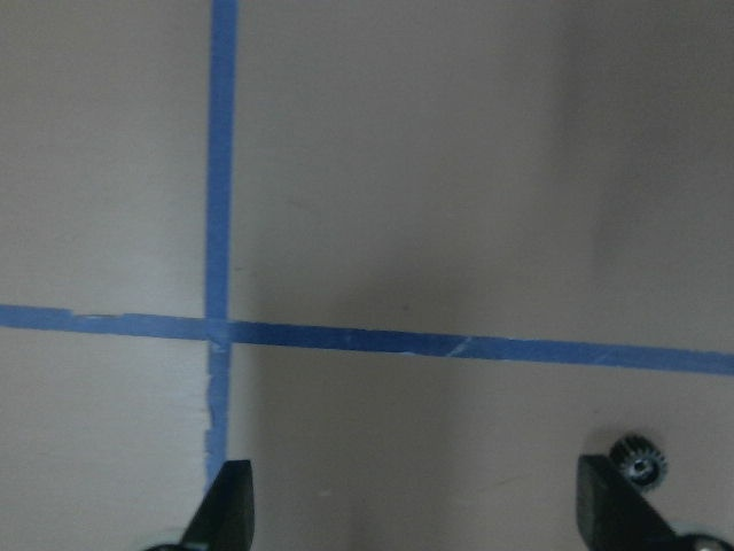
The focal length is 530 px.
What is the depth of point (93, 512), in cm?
23.1
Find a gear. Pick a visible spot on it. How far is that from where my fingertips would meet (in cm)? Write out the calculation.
Where the fingertips would meet: at (411, 467), depth ≈ 16.0 cm
Gear: at (635, 457), depth ≈ 21.7 cm
Ahead = object depth - fingertip depth = 21.7 - 16.0 = 5.7 cm
Right of the fingertips ≈ 9.6 cm
Down from the fingertips ≈ 1.6 cm
Total distance = √(ahead² + right² + down²) = √(5.7² + 9.6² + 1.6²) = 11.3 cm
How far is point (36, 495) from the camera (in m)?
0.23
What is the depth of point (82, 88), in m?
0.20
